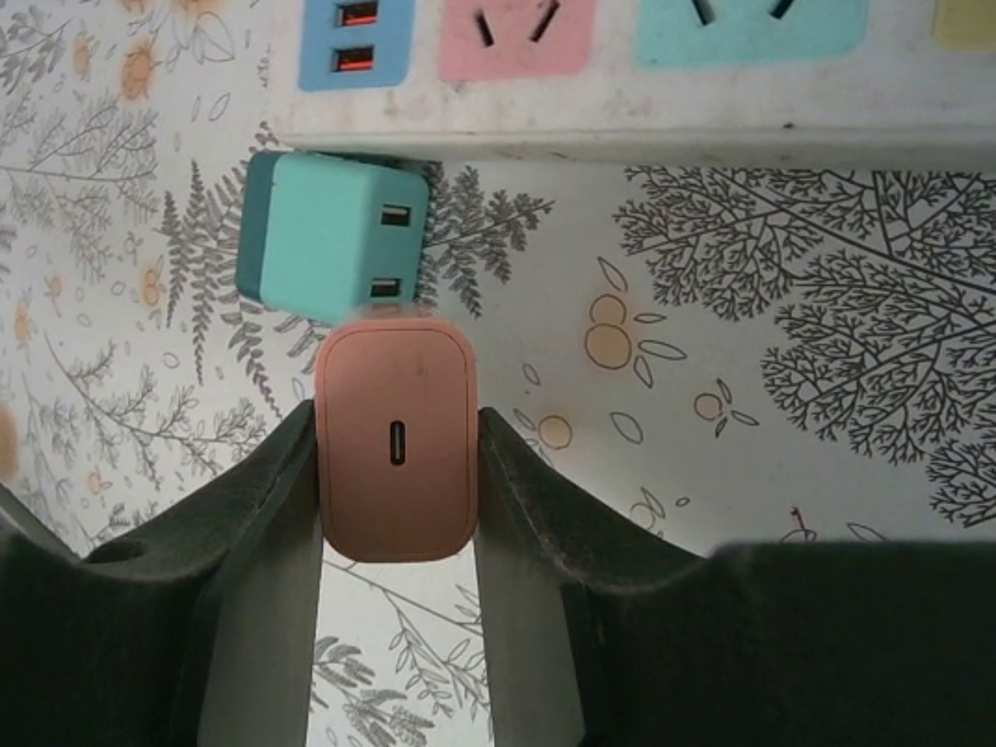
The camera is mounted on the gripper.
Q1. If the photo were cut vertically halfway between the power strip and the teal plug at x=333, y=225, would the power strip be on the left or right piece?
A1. right

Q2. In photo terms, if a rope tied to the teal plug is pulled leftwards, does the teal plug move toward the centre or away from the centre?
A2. away from the centre

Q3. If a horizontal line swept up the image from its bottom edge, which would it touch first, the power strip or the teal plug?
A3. the teal plug

